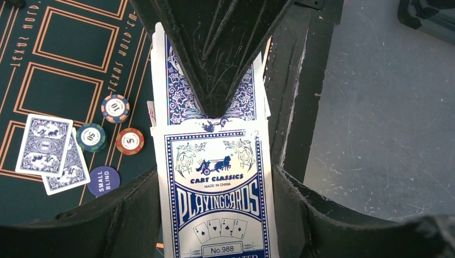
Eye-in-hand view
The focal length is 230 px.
Query: How much jaw opening does the blue-backed card at x=48, y=129 require?
Result: 2.5 inches.
Query: What size is the blue-backed card at x=48, y=129 along its longest edge?
Result: 3.5 inches.
Query: Give the depth of the blue-backed card at x=48, y=129 relative to the camera.
Result: 13.5 inches.
